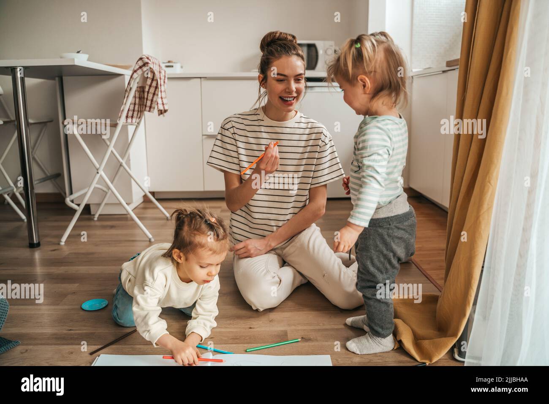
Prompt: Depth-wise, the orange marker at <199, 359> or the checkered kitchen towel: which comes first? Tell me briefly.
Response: I'd say the orange marker.

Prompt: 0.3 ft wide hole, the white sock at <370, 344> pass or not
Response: Yes.

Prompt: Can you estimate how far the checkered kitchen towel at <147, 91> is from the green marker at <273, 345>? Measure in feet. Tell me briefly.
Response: It comes to 5 ft.

